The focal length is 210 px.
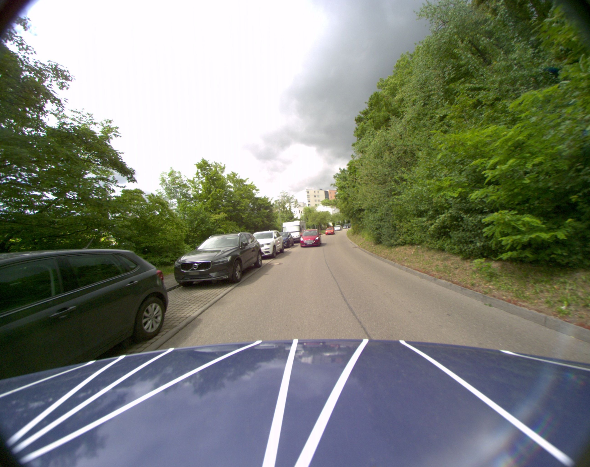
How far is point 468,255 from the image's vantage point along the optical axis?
18.0 ft

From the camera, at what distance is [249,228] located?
24.0 meters

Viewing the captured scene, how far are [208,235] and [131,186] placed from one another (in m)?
13.1

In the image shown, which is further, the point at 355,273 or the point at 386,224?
the point at 386,224

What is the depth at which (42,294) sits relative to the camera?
2057 mm

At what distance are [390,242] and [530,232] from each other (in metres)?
6.86

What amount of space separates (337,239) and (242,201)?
1358cm

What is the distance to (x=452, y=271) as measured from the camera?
5.73 meters

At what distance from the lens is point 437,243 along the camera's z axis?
22.8 ft

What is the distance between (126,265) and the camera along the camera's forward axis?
320cm

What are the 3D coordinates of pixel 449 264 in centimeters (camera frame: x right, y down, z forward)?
(449, 83, 608)

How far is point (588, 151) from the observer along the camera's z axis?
2.63m

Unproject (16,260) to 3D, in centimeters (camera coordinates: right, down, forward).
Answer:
(-930, 83, 690)

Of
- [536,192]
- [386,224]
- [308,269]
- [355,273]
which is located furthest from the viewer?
[386,224]

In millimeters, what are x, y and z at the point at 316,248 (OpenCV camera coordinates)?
(1805, 1130, 18215)

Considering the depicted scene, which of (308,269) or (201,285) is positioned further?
(308,269)

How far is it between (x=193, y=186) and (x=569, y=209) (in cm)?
2378

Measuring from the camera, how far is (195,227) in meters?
16.4

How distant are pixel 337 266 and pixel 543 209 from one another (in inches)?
253

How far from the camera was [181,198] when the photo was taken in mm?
16816

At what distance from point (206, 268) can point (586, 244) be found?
7702 millimetres

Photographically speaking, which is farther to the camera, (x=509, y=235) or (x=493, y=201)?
(x=493, y=201)

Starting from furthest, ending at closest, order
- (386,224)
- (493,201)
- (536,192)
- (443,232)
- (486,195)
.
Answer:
(386,224)
(443,232)
(486,195)
(493,201)
(536,192)
